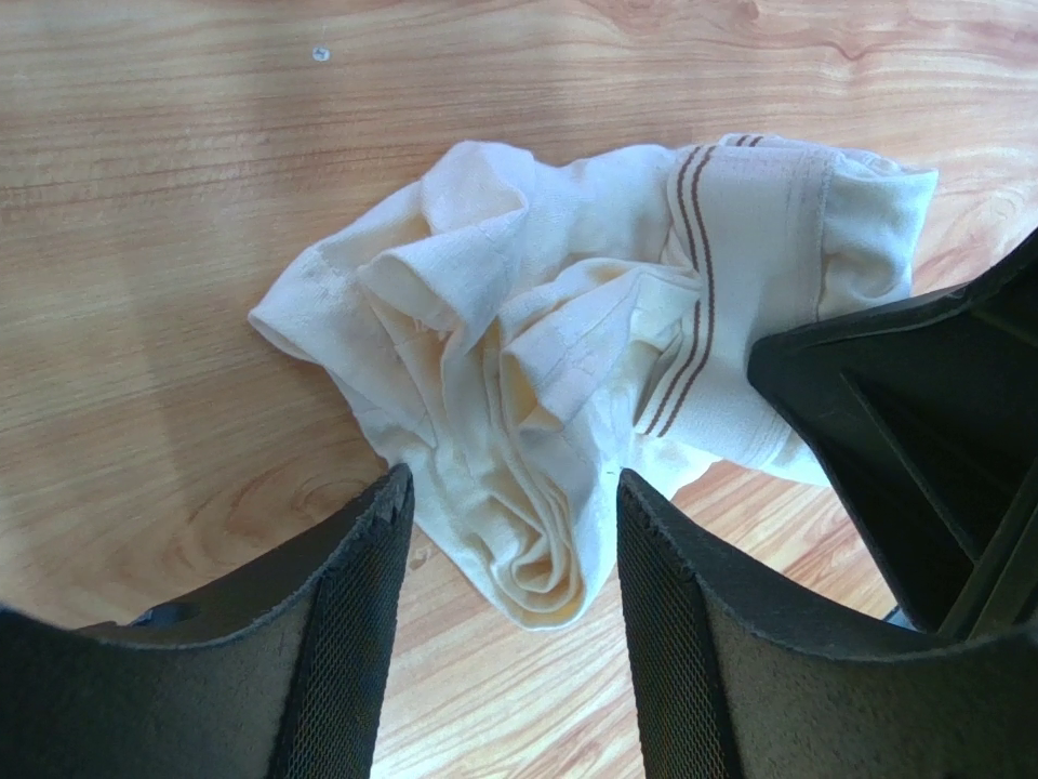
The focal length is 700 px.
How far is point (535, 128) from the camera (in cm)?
16.0
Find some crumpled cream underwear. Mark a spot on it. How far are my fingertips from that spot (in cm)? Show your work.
Where the fingertips would meet: pixel (509, 486), depth: about 14.9 cm
Crumpled cream underwear: pixel (542, 325), depth: about 13.8 cm
Ahead = object depth - fingertip depth = 13.8 - 14.9 = -1.1 cm
Right of the fingertips: about 0.6 cm
Down from the fingertips: about -3.3 cm
Total distance = sqrt(ahead^2 + right^2 + down^2) = sqrt((-1.1)^2 + 0.6^2 + (-3.3)^2) = 3.5 cm
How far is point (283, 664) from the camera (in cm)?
7.0
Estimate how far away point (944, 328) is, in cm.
11.8
